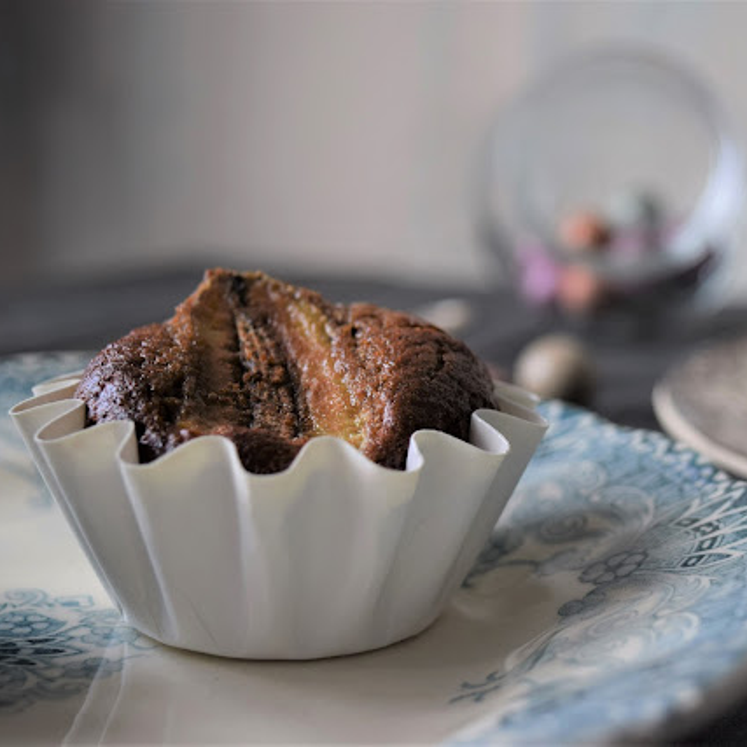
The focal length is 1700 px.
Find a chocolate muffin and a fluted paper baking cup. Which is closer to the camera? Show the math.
Chocolate muffin: at (286, 375), depth: about 30.9 cm
Fluted paper baking cup: at (279, 530), depth: about 27.6 cm
Depths: 27.6 < 30.9
Closer: fluted paper baking cup
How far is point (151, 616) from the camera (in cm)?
29.2
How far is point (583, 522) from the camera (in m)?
0.335
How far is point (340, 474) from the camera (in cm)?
27.5
